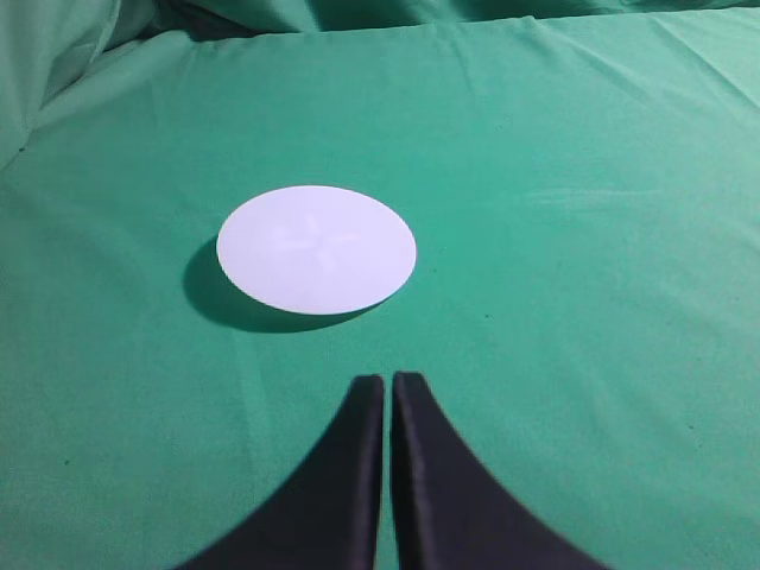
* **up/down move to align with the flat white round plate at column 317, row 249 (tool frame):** down 4.1 cm
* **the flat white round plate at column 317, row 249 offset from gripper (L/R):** left 4.0 cm
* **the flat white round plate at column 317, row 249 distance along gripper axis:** 22.1 cm
